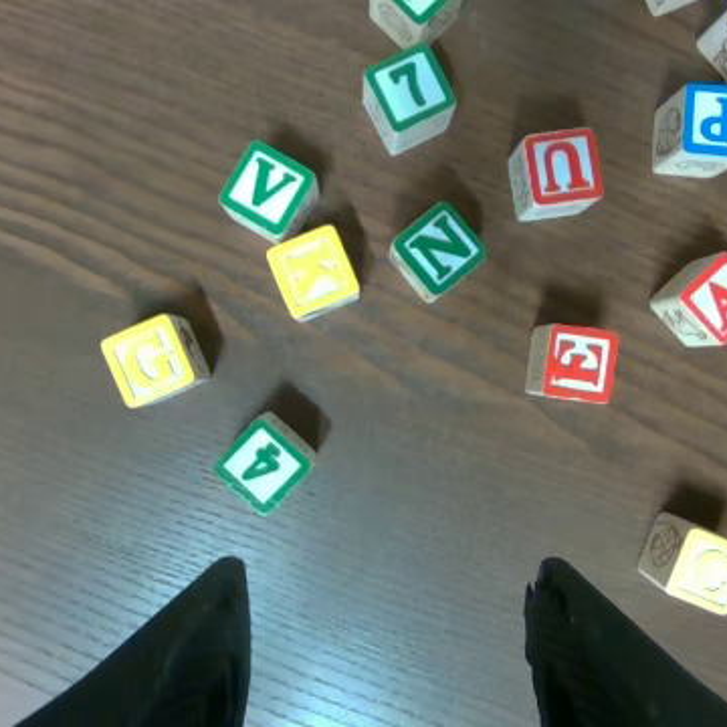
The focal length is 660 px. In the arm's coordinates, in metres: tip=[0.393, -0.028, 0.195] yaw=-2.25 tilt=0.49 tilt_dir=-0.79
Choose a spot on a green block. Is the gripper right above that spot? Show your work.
Green block: pixel (265, 465)
Going straight down, the gripper lands at: (354, 451)
Error right in the image ≈ -0.036 m
Error up in the image ≈ -0.003 m
Image right, in the arm's axes = (cos(yaw), sin(yaw)) = (cos(-2.25), sin(-2.25)) = (-0.628, -0.778)
Image up, in the arm's axes = (-sin(yaw), cos(yaw)) = (0.778, -0.628)
Move = error right · image right + error up · image up = -0.036 · (-0.628, -0.778) + (-0.003) · (0.778, -0.628) = (0.020, 0.030) m
New position = tip + move = (0.393, -0.028) + (0.020, 0.030) = (0.413, 0.002) m
Length of the move = √(0.020² + 0.030²) = 0.036 m
Lined up (within 0.02 m)? 0.036 ≥ 0.02, so no
